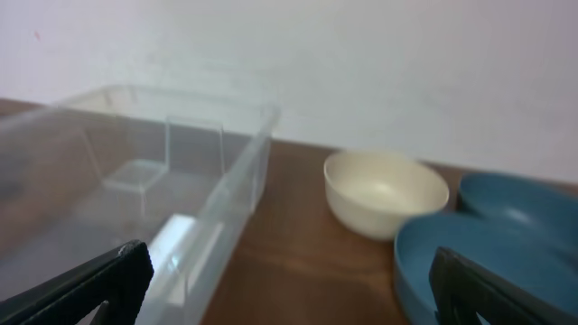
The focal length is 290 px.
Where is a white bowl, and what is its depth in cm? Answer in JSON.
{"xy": [386, 190], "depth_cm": 47.8}
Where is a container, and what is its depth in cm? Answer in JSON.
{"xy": [133, 162], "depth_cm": 48.1}
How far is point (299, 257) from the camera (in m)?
0.348
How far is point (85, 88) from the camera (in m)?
0.660
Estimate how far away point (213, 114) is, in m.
0.425
